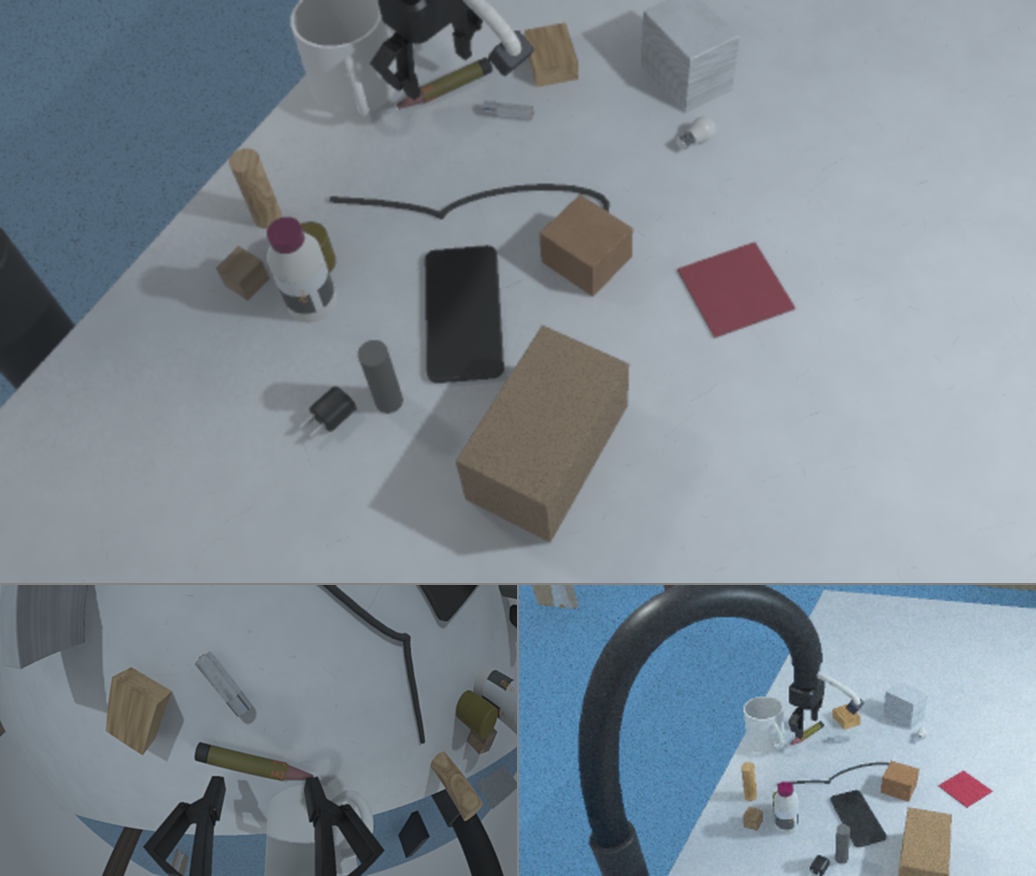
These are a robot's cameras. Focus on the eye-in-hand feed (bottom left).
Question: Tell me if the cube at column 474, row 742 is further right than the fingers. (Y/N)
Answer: Y.

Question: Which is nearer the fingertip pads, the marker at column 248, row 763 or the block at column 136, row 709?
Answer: Go with the marker.

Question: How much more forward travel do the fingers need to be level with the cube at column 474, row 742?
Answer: Looks like 1.4 centimetres.

